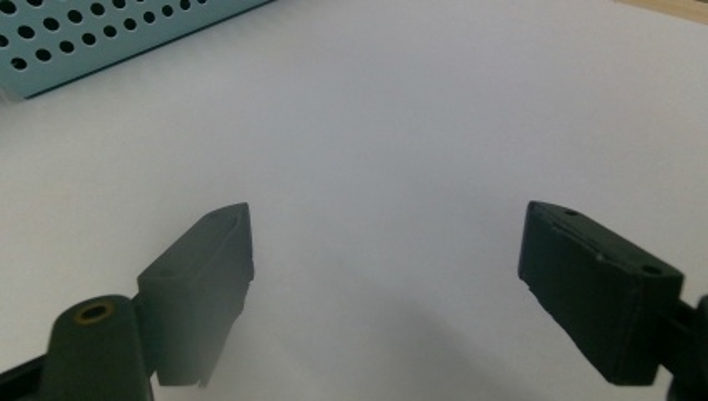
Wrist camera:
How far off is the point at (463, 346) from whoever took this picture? About 13.5 centimetres
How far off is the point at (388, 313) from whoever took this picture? About 14.5 centimetres
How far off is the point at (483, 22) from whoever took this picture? About 29.1 centimetres
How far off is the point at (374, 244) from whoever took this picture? About 16.5 centimetres
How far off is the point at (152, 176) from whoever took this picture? About 19.9 centimetres
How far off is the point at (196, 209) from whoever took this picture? About 18.3 centimetres
